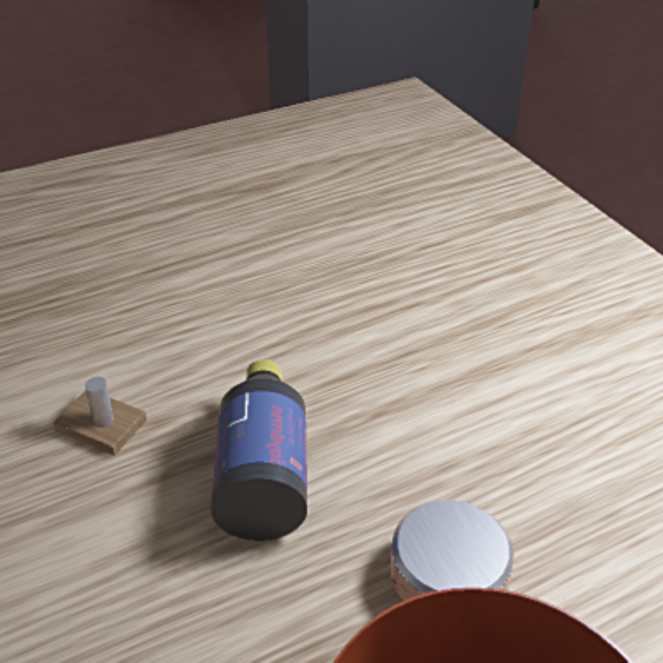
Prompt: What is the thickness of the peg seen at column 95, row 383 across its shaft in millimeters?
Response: 17

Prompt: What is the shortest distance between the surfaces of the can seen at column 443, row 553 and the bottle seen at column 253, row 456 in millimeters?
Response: 64

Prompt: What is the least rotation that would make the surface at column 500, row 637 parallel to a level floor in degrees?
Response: 82

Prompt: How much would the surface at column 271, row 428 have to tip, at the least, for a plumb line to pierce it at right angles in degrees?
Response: 15

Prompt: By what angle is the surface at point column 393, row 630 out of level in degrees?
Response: 84

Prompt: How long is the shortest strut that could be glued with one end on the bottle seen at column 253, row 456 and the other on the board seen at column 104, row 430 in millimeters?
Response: 73

